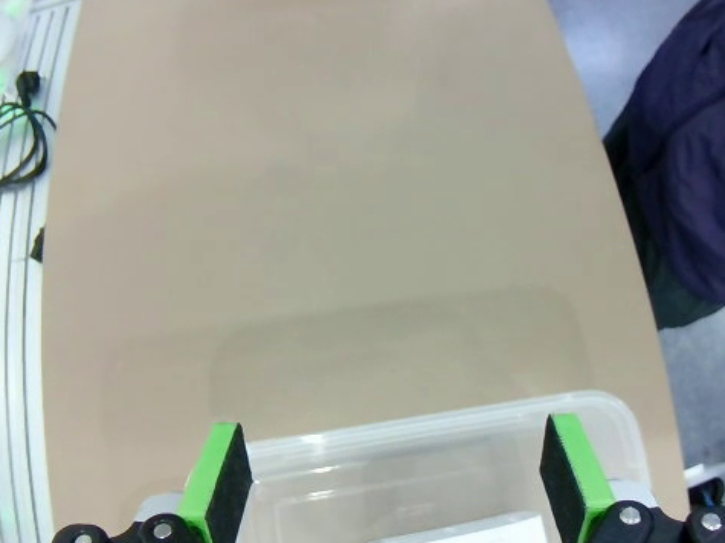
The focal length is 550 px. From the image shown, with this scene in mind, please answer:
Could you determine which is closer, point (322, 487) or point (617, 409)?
point (617, 409)

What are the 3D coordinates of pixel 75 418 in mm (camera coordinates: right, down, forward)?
(-269, 136, 462)

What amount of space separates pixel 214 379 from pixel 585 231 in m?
0.378

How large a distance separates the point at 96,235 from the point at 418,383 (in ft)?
1.132

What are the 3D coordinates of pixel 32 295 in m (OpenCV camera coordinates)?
(-0.428, 0.030, 0.638)

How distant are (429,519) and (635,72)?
70.67 inches

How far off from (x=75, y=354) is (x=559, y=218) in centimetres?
48.7

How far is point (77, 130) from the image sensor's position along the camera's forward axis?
0.556m

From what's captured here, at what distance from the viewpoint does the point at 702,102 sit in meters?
0.525

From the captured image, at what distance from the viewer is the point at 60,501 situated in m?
0.438

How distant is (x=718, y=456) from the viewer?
1.265 meters

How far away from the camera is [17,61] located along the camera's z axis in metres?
0.752

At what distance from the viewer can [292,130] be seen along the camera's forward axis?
1.810 ft

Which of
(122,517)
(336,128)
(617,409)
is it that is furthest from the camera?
(336,128)

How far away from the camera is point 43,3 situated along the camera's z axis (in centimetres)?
80.0

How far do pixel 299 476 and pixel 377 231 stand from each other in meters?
0.232

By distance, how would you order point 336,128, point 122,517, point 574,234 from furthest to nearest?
point 336,128 > point 574,234 > point 122,517

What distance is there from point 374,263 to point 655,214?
387mm

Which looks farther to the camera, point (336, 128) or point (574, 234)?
point (336, 128)

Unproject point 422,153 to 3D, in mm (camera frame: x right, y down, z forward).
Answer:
(59, -118, 544)

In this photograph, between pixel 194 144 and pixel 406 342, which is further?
pixel 194 144

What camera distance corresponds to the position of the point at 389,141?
1.798 feet

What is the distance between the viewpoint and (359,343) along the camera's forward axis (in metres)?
0.486
